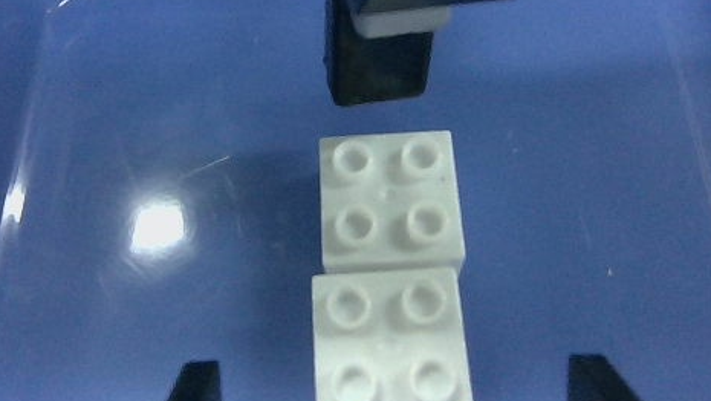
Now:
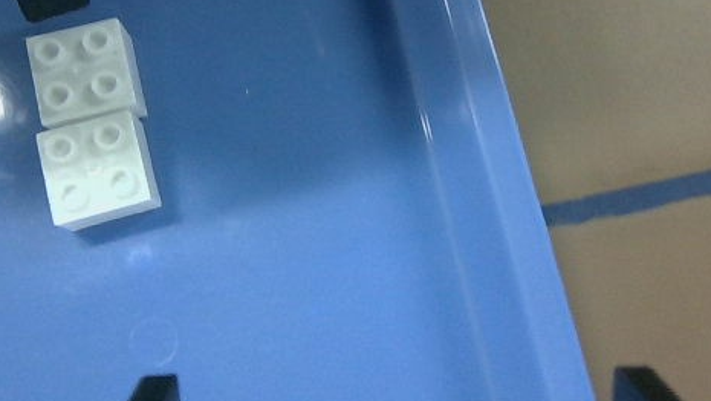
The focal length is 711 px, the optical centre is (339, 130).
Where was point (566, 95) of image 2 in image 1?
out of view
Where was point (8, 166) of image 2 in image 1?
[246, 315]
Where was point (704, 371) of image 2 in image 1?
out of view
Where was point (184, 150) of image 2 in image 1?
[507, 348]
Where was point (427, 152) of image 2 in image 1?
out of view
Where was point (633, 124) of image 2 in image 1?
out of view
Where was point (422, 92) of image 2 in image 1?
out of view
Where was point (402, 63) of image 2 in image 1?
out of view
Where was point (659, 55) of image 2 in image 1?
out of view
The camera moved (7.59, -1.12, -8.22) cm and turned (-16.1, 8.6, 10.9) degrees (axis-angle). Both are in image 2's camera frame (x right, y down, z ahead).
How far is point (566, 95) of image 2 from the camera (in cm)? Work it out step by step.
Match in image 1: out of view, so can't triangulate
Estimated depth ≈ 27.6 cm
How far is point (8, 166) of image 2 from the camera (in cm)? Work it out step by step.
Match in image 1: (246, 315)
Lens distortion: small
With the camera's turn undone = (246, 315) rotated by (16.1, -8.6, -10.9) degrees = (158, 138)
Disparity in x = 158 - 8 = 150 px
Pixels from centre = 158 - 339 = -181 px
Depth = (focal length · move right - pixels from centre · move ahead) / disparity = (711 · 7.59 - (-181) · (-8.22)) / 150 = (5396.49 - 1487.82) / 150 = 3908.67 / 150 = 26.1 cm
